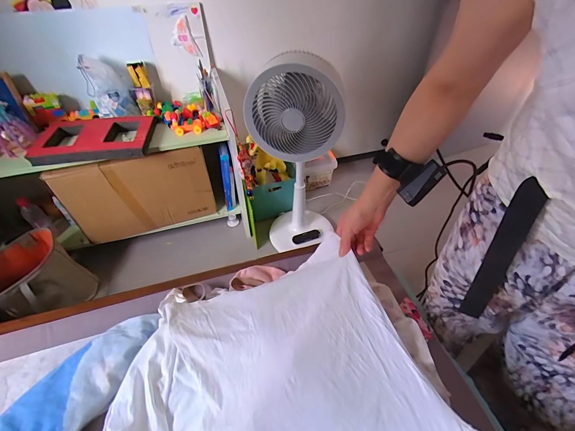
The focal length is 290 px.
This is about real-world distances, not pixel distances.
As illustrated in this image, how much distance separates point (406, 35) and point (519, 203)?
1322mm

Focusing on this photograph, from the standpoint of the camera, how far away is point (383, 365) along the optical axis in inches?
16.49

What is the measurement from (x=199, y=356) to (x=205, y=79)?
3.115 feet

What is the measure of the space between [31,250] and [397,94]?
1.81 metres

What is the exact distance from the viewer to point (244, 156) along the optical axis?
101.0 cm

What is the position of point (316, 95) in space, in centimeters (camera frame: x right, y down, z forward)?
(7.8, -32.1, 77.5)

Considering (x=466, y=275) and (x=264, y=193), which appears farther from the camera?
(x=264, y=193)

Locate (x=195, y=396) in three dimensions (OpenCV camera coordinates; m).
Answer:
(-0.141, 0.278, 0.444)

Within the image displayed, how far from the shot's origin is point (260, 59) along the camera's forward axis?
1356 mm

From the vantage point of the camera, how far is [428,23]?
4.528 feet

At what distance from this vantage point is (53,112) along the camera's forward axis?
1041mm

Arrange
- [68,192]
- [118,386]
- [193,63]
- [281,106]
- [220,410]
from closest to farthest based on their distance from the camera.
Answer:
[220,410], [118,386], [281,106], [68,192], [193,63]

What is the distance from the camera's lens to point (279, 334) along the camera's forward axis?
44.6 cm

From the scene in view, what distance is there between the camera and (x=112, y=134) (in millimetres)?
1000

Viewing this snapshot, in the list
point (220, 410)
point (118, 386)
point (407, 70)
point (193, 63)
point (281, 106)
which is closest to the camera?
point (220, 410)

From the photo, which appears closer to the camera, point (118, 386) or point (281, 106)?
point (118, 386)

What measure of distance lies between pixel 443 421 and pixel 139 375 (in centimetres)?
44.1

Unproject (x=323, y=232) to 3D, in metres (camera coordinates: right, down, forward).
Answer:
(0.161, 0.076, 1.294)

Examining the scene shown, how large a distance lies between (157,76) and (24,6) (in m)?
0.40

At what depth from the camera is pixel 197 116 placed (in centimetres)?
108.6

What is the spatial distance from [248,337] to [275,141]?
57.5cm

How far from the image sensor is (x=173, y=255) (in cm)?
132.9

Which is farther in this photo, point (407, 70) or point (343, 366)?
point (407, 70)
